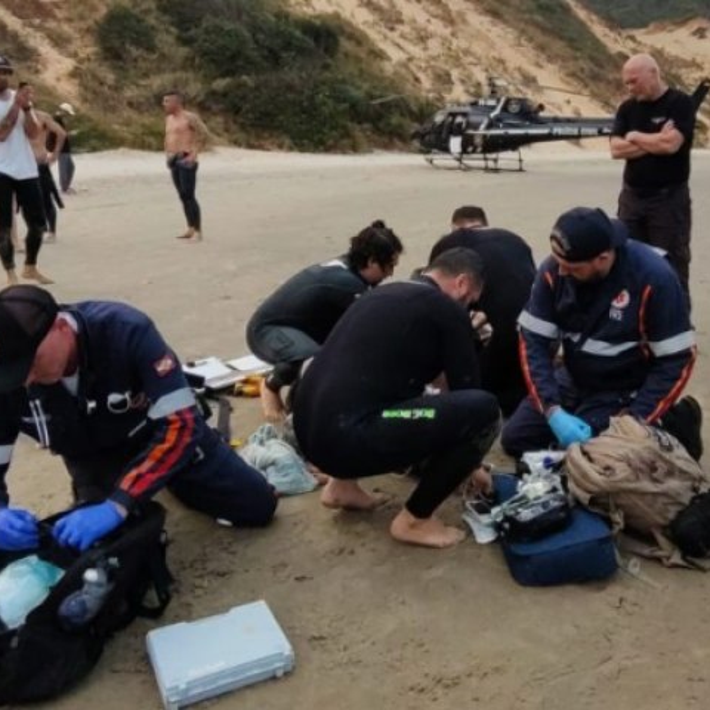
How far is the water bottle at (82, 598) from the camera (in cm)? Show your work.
Opposite edges: (107, 569), (65, 626)
True span ≈ 20.5 cm
Span in the image = sqrt((107 - 65)^2 + (626 - 569)^2) = 71 px
Focal length ≈ 940 px
Depth = focal length * true span / span in the image = 940 * 20.5 / 71 = 271.4 cm
